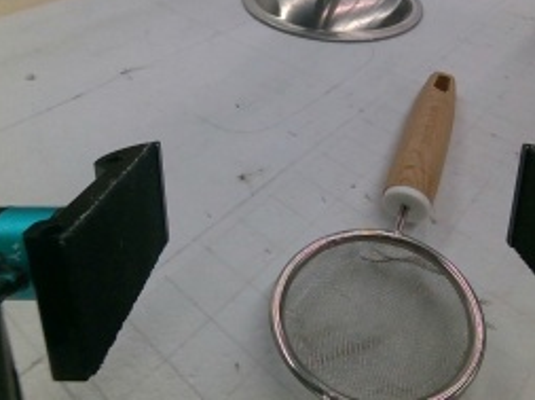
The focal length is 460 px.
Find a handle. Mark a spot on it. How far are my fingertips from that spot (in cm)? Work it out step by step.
Where the fingertips would meet: pixel (333, 176), depth ≈ 11.4 cm
Handle: pixel (413, 174), depth ≈ 19.7 cm
Ahead = object depth - fingertip depth = 19.7 - 11.4 = 8.3 cm
Right of the fingertips ≈ 4.1 cm
Down from the fingertips ≈ 0.5 cm
Distance = √(ahead² + right² + down²) = √(8.3² + 4.1² + 0.5²) = 9.3 cm
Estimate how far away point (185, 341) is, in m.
0.157
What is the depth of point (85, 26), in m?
0.326
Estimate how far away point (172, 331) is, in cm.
15.9
